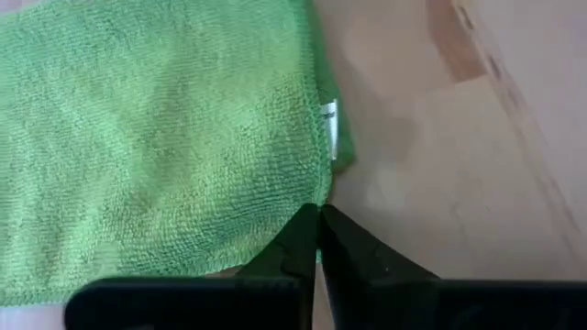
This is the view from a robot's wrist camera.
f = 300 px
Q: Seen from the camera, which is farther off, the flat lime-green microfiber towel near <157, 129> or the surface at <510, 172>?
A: The flat lime-green microfiber towel near <157, 129>.
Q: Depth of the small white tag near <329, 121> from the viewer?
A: 10.9 centimetres.
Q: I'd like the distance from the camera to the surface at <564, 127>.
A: 9.2 centimetres.
